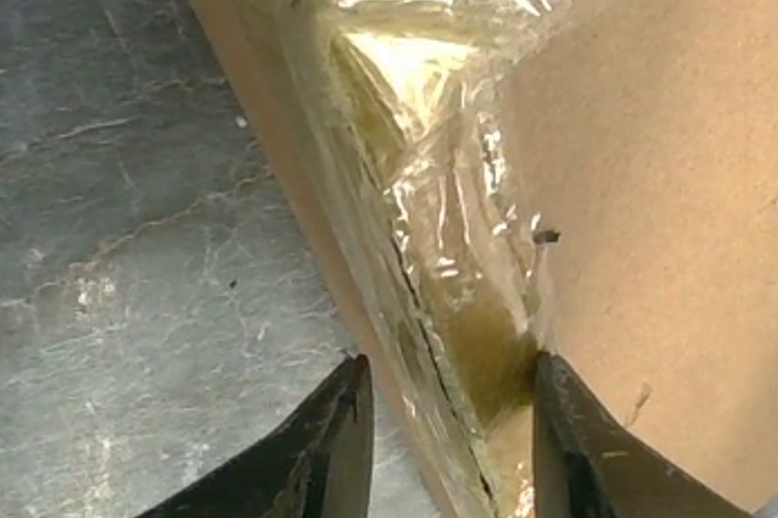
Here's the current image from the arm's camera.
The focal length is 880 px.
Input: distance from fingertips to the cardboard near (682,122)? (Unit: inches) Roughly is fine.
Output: 2 in
